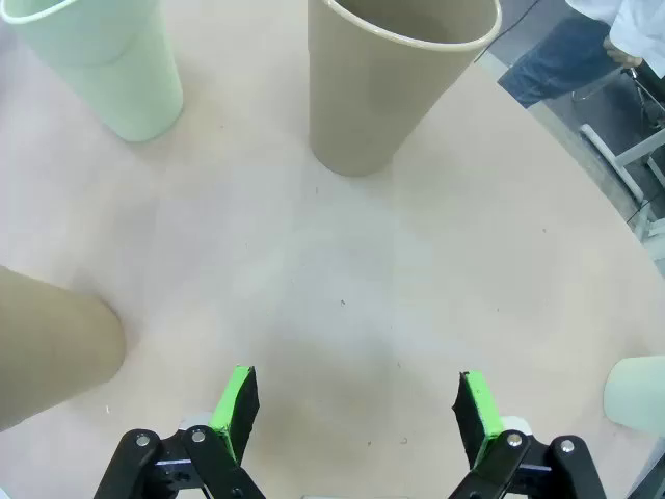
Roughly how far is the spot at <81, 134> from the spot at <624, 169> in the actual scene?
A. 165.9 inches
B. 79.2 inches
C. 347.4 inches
B

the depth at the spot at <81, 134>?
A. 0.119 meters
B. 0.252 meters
B

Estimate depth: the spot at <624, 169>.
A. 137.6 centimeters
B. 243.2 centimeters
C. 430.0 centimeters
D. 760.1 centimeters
A

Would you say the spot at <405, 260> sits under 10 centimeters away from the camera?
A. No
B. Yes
A

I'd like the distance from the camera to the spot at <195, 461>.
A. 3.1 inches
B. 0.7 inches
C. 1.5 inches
A

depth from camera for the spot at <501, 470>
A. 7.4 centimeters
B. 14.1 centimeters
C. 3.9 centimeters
A

